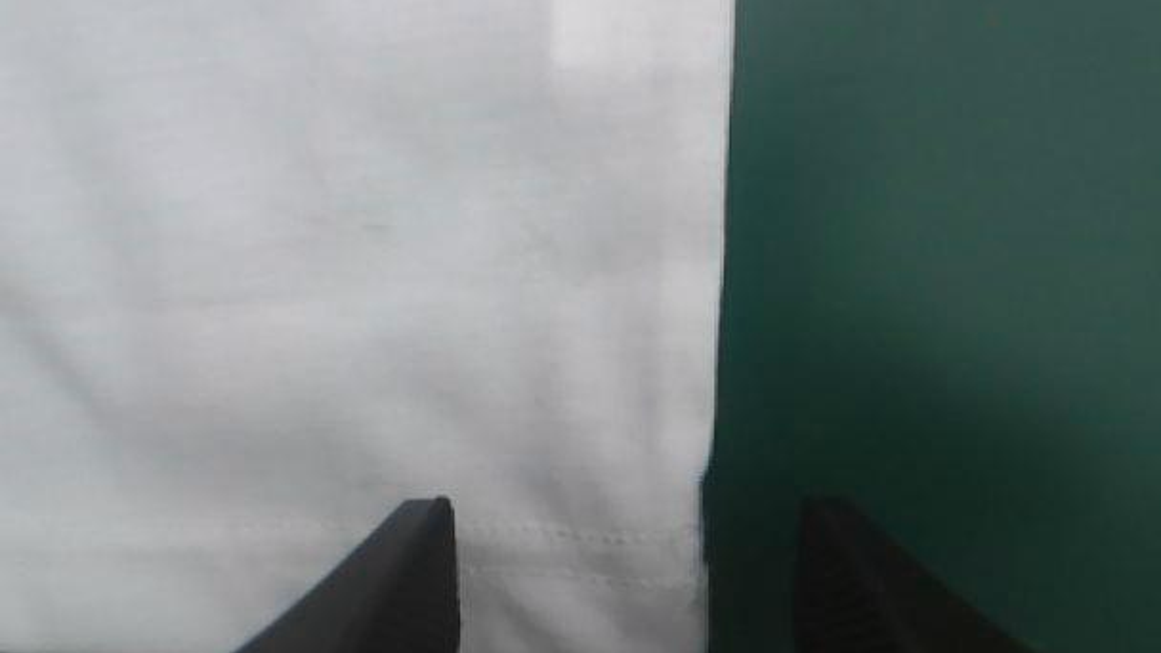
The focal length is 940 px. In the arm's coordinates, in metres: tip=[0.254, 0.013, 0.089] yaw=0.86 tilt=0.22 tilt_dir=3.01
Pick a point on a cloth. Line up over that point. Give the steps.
Cloth: pixel (363, 176)
Going straight down, the gripper lands at: (631, 520)
Gap right in the picture: about -0.040 m
Gap up in the picture: about 0.048 m
Picture right, in the arm's axes = (cos(yaw), sin(yaw)) = (cos(0.86), sin(0.86)) = (0.652, 0.758)
Picture up, in the arm's axes = (-sin(yaw), cos(yaw)) = (-0.758, 0.652)
Move = gap right * picture right + gap up * picture up = -0.040 * (0.652, 0.758) + 0.048 * (-0.758, 0.652) = (-0.062, 0.001) m
Target = tip + move = (0.254, 0.013) + (-0.062, 0.001) = (0.192, 0.014) m
Length of the move = sqrt((-0.062)^2 + 0.001^2) = 0.062 m
Lined up before moving (within 0.02 m)? 0.062 >= 0.02, so no
